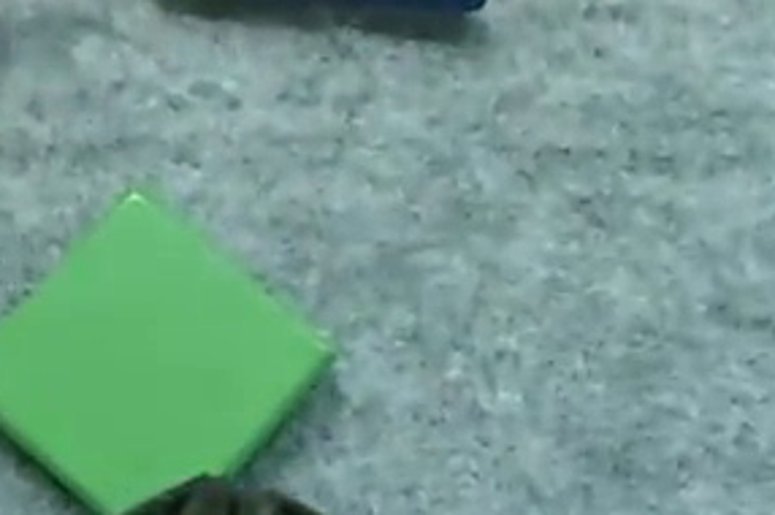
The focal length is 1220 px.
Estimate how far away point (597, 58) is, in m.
0.176
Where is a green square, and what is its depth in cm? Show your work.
Location: (153, 364)
Edge pixels: (51, 474), (235, 263)
Size in pixels = √((235 - 51)² + (474 - 263)²) = 280 px
Physical size ≈ 3.5 cm
Distance from the camera = focal length × physical size / size in pixels = 1220 × 3.5 / 280 = 15.2 cm
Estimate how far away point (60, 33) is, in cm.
17.4
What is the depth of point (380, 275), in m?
0.170
